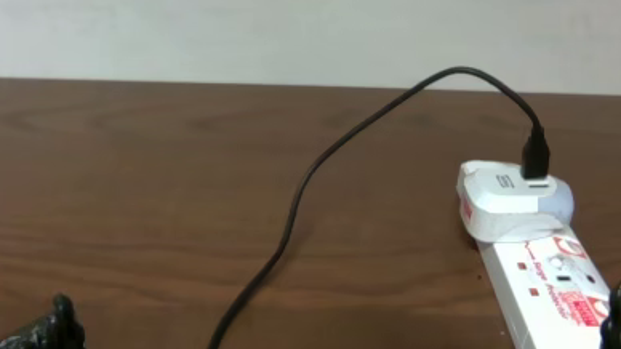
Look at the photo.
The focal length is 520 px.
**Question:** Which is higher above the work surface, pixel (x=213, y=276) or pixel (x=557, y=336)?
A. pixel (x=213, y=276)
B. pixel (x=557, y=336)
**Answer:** B

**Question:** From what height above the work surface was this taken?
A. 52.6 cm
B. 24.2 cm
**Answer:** B

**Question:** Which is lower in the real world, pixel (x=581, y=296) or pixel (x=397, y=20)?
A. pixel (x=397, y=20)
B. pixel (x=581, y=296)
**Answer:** B

